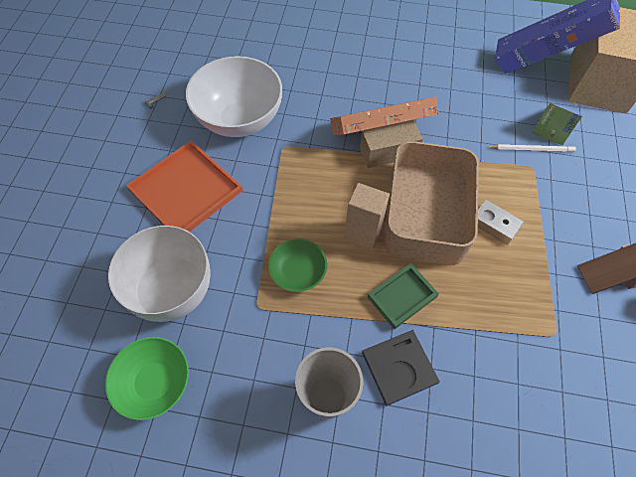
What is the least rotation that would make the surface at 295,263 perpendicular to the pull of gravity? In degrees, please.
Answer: About 0°
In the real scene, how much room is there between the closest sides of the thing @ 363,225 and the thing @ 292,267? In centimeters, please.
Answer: About 3.9 cm
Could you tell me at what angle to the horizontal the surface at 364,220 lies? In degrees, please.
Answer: About 90°
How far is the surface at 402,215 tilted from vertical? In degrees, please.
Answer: About 90°
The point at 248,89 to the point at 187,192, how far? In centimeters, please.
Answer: About 21.1 cm
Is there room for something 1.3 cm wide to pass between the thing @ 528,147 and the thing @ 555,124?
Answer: No
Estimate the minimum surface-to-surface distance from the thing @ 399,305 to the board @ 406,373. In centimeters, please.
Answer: About 1.0 cm
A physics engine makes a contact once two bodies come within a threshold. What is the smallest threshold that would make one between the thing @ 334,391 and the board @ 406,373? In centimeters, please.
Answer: About 3.5 cm
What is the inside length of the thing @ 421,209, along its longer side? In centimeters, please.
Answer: About 15.4 cm
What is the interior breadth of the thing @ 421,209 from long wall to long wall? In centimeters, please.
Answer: About 11.0 cm
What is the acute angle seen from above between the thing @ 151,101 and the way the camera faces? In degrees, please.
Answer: About 50°
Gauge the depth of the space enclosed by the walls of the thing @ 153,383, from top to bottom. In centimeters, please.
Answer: About 2.3 cm
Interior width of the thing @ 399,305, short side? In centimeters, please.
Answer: About 4.5 cm
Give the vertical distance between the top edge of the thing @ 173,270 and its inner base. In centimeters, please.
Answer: About 6.1 cm
